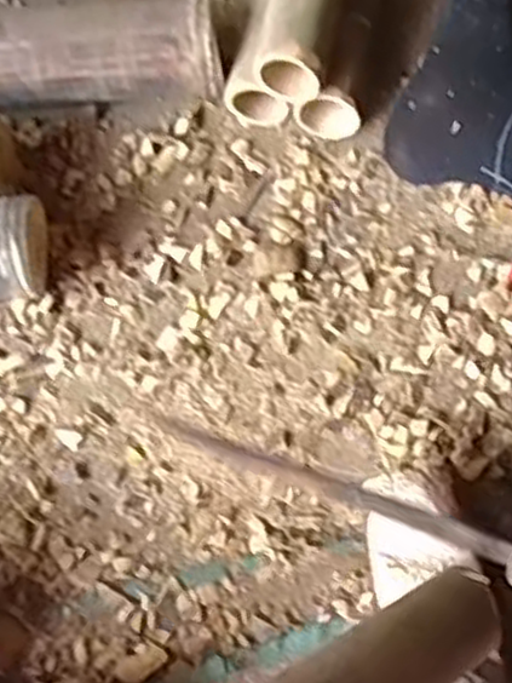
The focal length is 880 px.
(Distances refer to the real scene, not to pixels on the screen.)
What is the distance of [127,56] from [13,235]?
0.580 feet

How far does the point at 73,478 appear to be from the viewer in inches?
24.82

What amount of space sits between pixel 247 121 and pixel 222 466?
297 millimetres

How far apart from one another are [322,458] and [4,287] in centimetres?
25.7

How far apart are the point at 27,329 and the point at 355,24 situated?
0.355 meters

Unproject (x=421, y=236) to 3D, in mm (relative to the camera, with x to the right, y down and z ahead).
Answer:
(132, -83, 690)

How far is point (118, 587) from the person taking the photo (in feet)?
1.954

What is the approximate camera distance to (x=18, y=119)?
76.6cm

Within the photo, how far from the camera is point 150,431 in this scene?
25.25 inches

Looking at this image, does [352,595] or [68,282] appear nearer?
[352,595]

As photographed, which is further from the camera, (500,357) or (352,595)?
(500,357)

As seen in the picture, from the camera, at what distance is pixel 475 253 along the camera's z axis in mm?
680

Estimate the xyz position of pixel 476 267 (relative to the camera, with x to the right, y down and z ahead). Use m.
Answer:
(0.171, -0.057, 0.669)

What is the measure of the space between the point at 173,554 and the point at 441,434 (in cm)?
20.5

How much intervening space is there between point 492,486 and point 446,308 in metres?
0.143

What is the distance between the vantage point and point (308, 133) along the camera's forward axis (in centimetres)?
73.3

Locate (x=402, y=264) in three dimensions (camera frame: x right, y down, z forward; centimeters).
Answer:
(11.5, -5.9, 67.8)

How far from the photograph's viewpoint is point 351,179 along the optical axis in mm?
715

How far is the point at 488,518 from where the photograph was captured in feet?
1.900

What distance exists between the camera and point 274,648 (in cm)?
56.7
